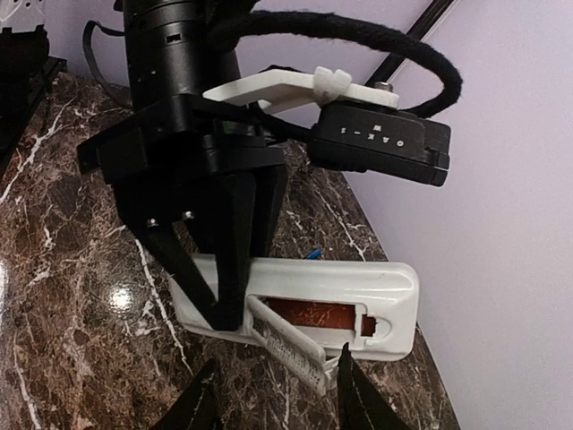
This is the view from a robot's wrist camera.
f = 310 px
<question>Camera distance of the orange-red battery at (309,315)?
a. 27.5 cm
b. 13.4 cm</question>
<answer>b</answer>
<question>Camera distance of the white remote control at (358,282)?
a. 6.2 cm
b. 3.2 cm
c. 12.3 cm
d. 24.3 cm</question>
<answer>c</answer>
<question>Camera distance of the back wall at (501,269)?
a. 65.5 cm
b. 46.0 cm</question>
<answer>b</answer>
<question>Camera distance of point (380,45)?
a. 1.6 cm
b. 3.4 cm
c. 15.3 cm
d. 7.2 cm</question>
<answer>d</answer>
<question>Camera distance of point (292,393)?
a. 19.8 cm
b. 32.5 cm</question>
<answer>b</answer>
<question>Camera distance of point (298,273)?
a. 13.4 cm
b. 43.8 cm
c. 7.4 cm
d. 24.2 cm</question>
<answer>a</answer>
